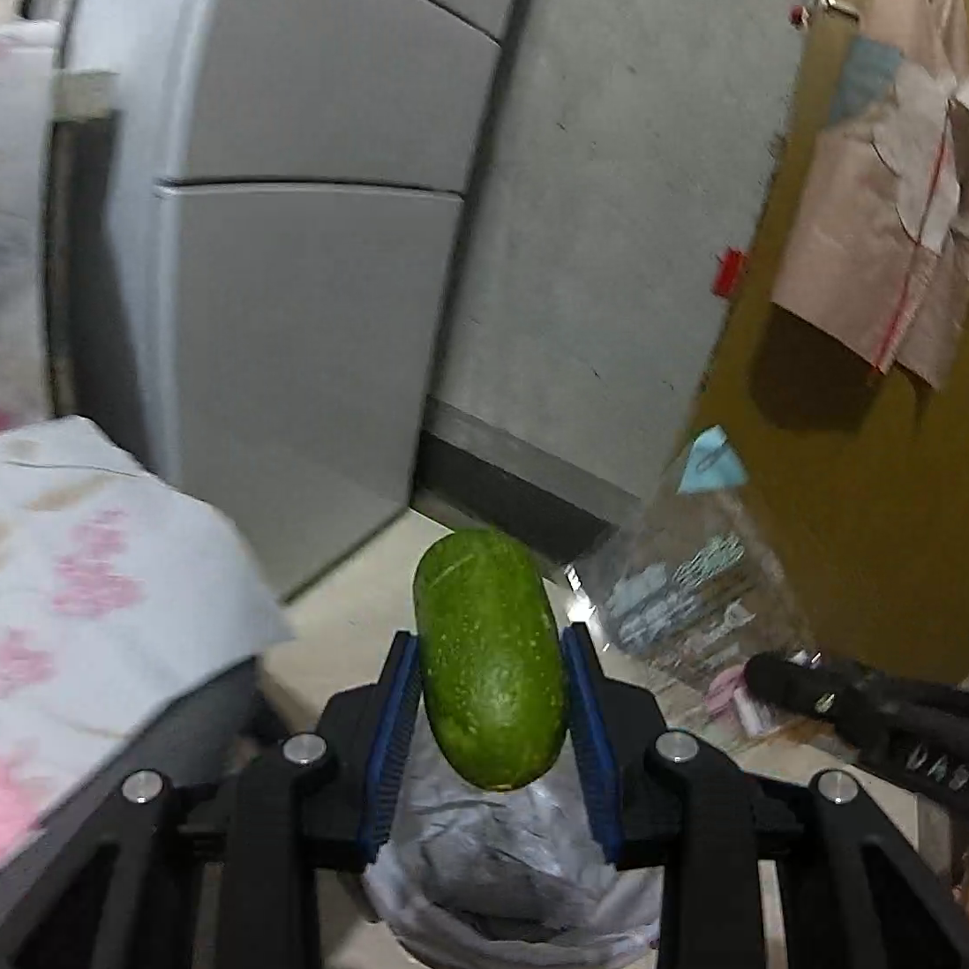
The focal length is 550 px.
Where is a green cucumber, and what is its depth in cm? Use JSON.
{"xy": [491, 663], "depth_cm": 10.3}
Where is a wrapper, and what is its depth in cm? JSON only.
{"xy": [694, 592], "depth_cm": 20.9}
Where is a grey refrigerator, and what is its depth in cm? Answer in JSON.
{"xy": [314, 213], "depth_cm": 50.1}
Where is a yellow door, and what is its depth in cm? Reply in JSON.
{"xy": [888, 416], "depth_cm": 61.5}
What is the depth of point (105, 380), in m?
0.503
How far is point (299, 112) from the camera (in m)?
0.402
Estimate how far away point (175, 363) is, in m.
0.440
